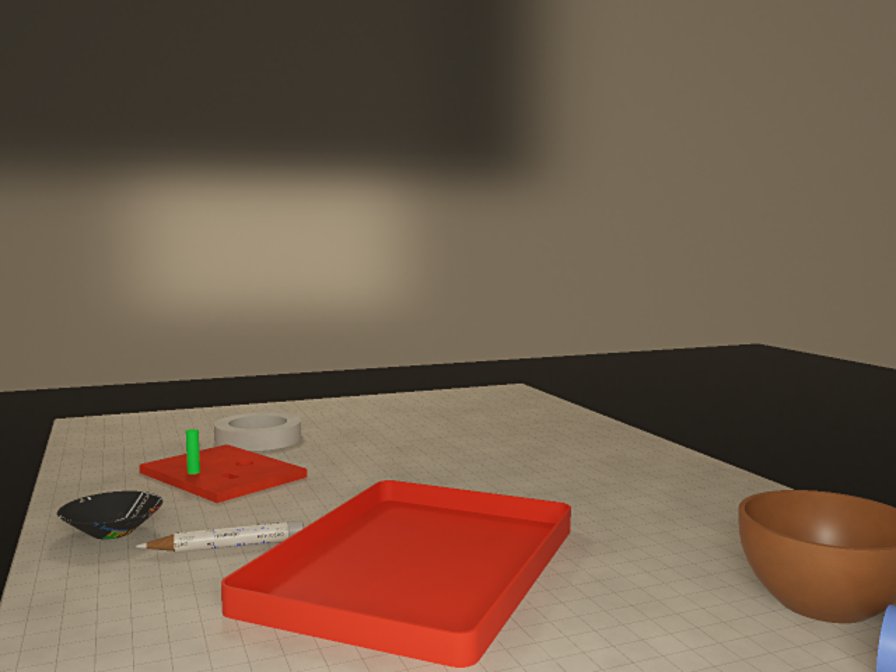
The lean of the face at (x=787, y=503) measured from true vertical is 3 deg.
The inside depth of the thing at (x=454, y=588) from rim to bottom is 21 millimetres.
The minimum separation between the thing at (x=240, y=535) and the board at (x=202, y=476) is 113 millimetres.
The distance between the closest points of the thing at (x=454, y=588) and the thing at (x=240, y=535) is 15 millimetres.
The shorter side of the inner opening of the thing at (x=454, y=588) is 196 millimetres.
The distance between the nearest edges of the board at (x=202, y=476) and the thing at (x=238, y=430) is 11 millimetres.
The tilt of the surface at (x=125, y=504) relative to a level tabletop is 42 deg.
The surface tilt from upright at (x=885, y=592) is 22 deg.
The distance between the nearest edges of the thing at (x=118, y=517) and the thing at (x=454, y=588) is 145 millimetres.
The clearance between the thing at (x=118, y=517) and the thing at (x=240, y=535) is 29 millimetres.
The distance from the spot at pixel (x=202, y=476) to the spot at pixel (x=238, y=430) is 151 millimetres.
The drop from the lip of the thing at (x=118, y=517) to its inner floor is 19 millimetres.
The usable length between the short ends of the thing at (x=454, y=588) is 269 millimetres.
